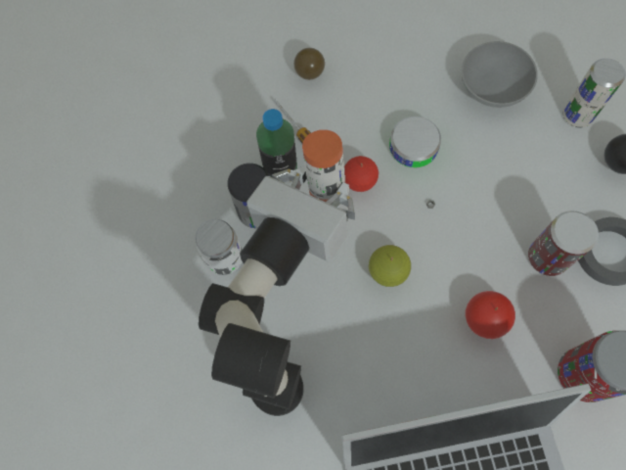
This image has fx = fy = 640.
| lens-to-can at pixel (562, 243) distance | 0.936 m |
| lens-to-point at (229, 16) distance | 1.235 m |
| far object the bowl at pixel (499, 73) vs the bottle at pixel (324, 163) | the bowl |
